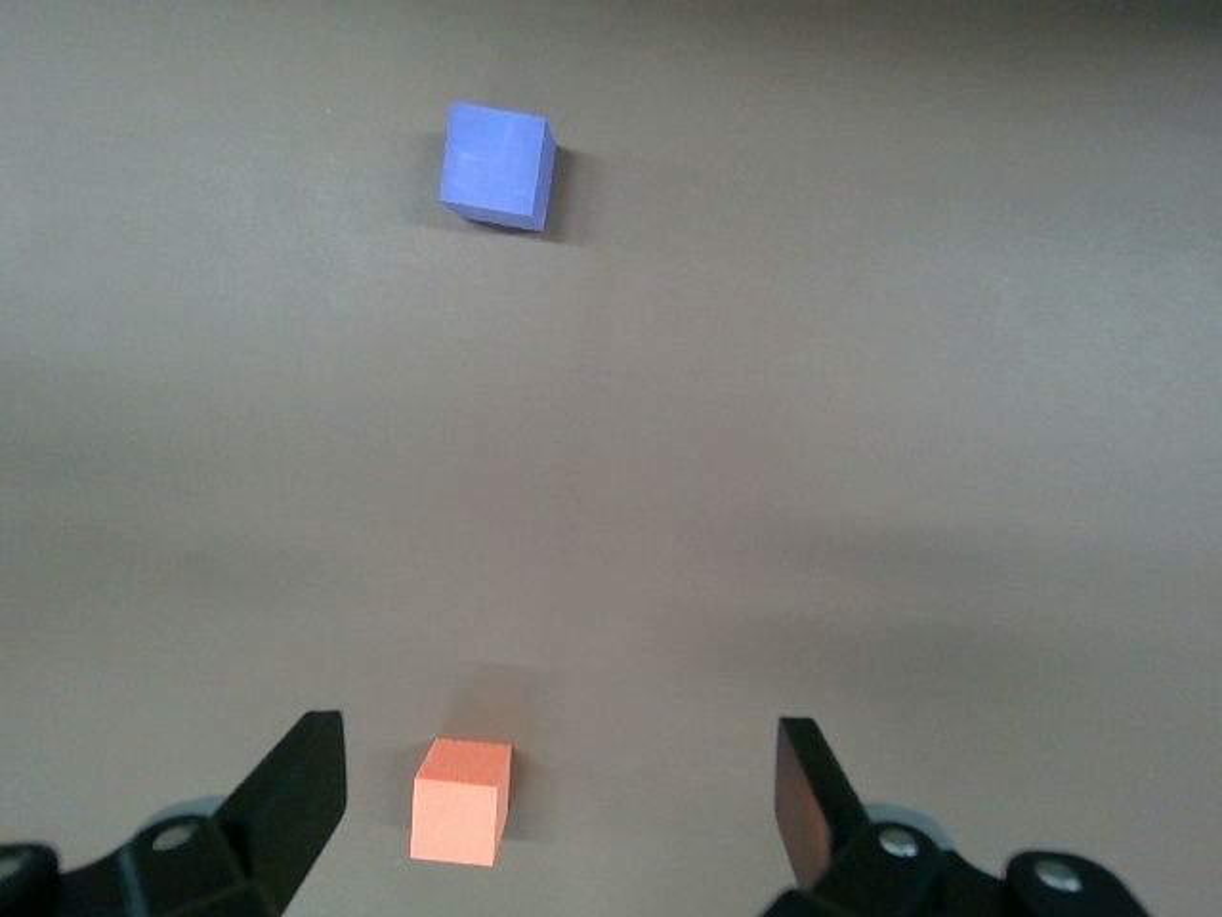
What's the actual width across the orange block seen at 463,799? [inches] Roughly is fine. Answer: 3 in
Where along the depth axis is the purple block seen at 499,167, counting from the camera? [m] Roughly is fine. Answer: 0.46 m
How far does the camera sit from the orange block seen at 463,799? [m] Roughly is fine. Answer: 0.52 m
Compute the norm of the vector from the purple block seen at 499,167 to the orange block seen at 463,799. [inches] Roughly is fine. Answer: 17 in
